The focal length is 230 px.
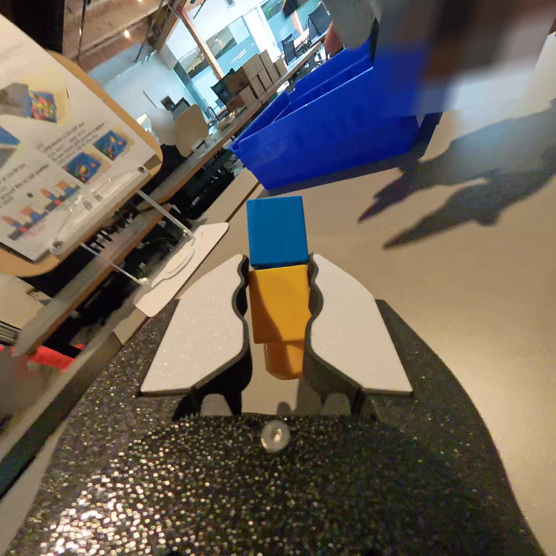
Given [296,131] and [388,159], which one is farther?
[296,131]

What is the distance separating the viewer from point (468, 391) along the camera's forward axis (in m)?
0.124

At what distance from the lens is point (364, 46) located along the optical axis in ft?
1.238

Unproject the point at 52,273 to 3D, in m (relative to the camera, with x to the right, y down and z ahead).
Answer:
(-2.278, -0.048, 2.360)

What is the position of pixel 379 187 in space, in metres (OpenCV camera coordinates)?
(0.121, -0.108, 0.278)

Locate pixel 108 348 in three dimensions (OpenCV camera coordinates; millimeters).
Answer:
(-302, 126, 415)

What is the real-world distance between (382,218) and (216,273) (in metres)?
0.199

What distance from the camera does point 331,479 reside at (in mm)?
44

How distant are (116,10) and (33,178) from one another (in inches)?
288.99

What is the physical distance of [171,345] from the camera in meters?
0.075

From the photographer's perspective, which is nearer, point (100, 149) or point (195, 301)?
point (195, 301)

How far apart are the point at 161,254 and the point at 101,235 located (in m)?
1.235

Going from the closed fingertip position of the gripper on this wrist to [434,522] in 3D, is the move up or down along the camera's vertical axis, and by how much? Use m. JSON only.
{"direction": "down", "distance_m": 0.051}

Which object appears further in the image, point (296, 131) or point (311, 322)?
point (296, 131)

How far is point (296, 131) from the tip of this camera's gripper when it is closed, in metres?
0.270

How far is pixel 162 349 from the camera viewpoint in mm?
73

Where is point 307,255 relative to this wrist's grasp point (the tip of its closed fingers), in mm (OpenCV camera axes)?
(16, -3, -18)

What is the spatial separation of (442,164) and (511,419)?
0.772ft

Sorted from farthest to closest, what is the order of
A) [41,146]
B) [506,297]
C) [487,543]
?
1. [41,146]
2. [506,297]
3. [487,543]

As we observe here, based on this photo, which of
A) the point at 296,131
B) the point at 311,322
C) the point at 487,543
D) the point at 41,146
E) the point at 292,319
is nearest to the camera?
the point at 487,543

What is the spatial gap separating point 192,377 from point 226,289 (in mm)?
41

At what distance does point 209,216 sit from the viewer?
0.590m

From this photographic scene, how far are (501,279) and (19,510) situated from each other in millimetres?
528

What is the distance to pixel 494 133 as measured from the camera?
0.230 meters

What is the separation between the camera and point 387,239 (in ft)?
0.724

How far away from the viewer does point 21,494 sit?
28.6 cm

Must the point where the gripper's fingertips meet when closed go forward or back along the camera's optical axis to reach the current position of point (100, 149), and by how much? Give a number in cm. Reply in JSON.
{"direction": "forward", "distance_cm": 27.2}
